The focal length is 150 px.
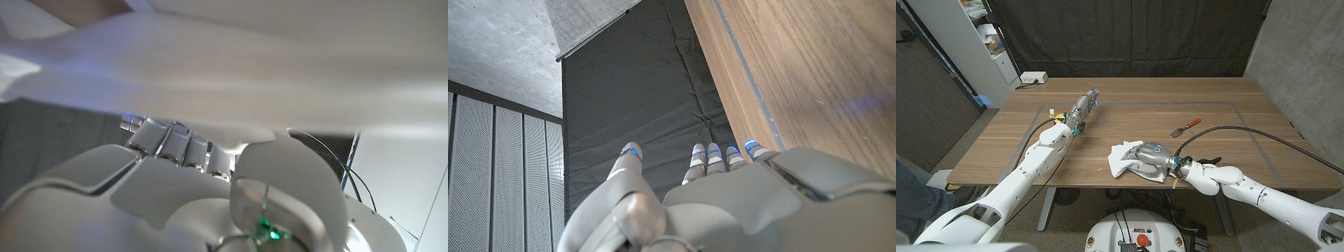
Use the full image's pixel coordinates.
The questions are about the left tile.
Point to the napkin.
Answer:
(245, 64)

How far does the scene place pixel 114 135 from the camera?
838mm
